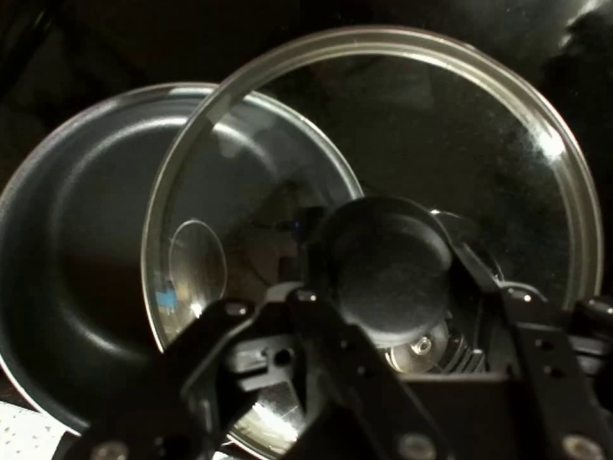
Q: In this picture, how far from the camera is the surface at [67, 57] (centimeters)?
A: The camera is 28 cm from the surface at [67, 57].
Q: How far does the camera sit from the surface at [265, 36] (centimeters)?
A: The depth is 32 cm.
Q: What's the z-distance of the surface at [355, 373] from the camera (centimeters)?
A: The surface at [355, 373] sits about 9 cm away.
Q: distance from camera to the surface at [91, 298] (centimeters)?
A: About 30 cm.
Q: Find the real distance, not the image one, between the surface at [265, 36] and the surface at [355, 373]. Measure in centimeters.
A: Approximately 28 cm.
